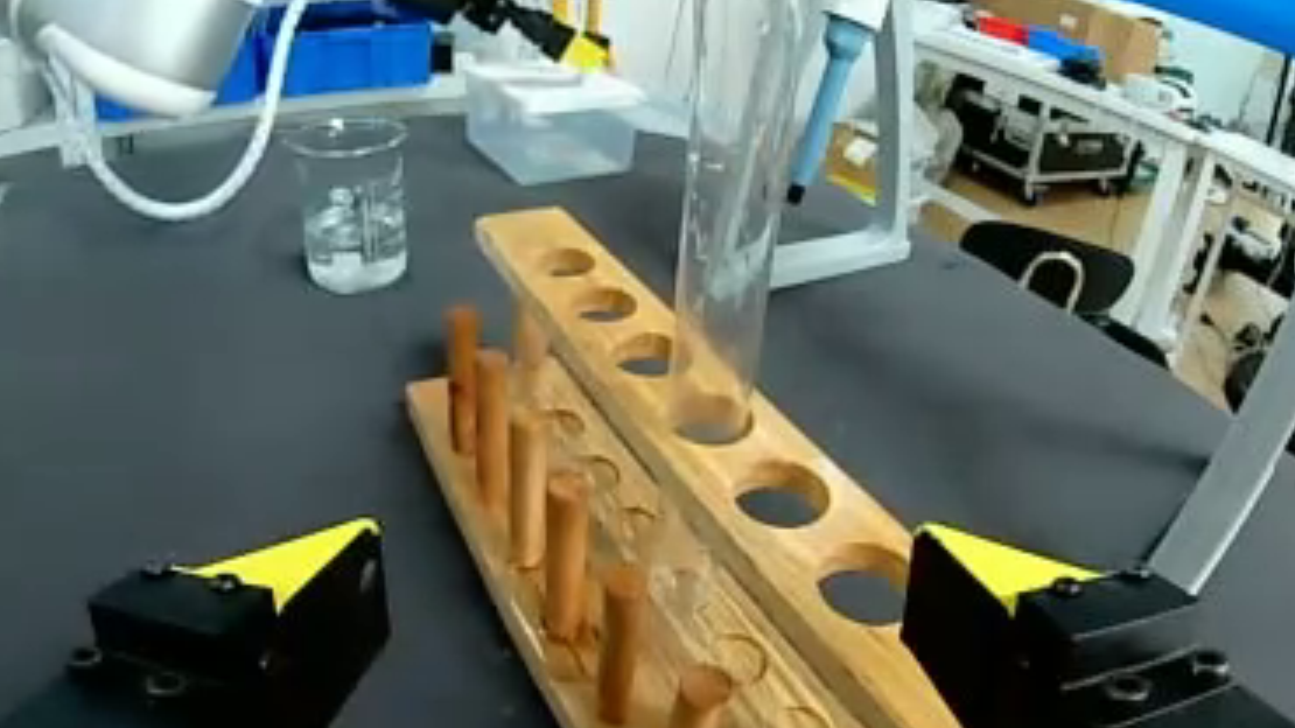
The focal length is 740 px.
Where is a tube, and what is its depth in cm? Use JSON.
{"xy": [757, 33], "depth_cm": 13.5}
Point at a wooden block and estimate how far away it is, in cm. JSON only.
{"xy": [726, 470], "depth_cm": 16.3}
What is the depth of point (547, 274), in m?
0.238
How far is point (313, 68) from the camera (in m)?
1.530
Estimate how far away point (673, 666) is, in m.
0.187
